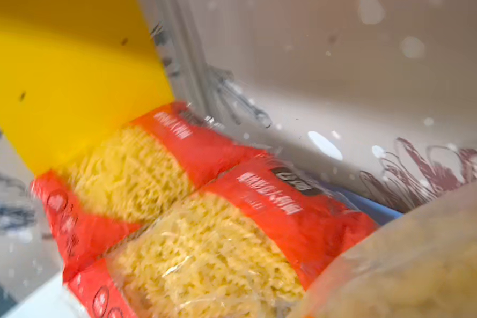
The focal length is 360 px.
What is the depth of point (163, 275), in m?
0.287
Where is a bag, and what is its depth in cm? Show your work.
Location: (162, 156)
Edge pixels: (51, 229), (208, 127)
Span in the image = sqrt((208 - 51)^2 + (229 - 127)^2) = 187 px
True span: about 19.3 cm
Depth = focal length * true span / span in the image = 360 * 19.3 / 187 = 37.2 cm
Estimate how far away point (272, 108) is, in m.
0.605
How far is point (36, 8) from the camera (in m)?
0.341
